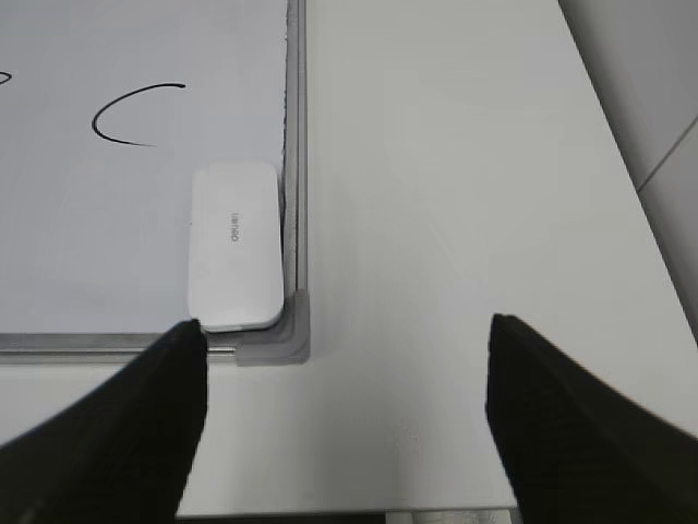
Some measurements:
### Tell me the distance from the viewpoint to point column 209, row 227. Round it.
Roughly 37 cm.

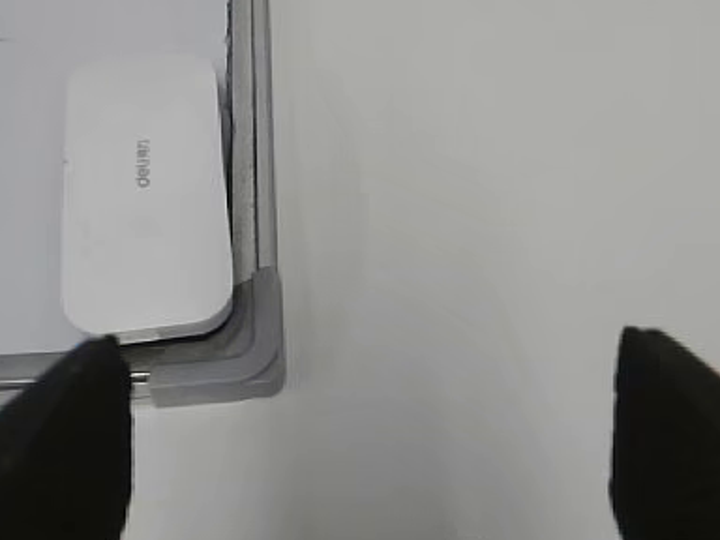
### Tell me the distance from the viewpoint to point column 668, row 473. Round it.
Roughly 10 cm.

